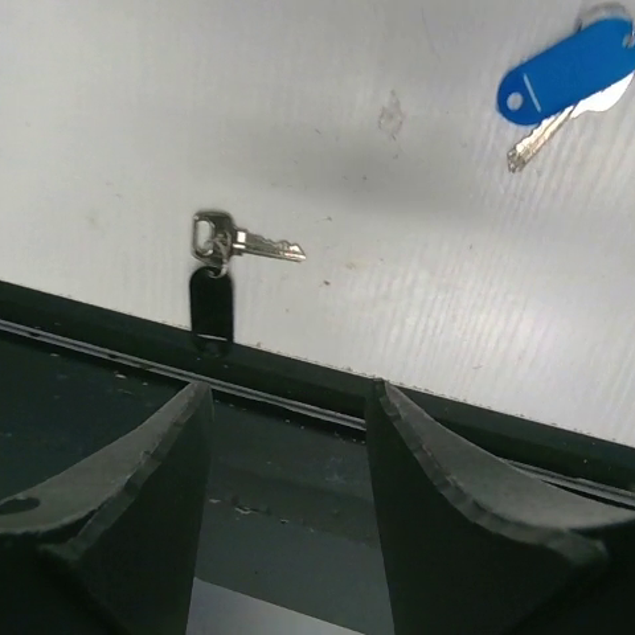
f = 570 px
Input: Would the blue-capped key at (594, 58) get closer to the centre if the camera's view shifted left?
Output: no
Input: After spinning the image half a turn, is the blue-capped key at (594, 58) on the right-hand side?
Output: no
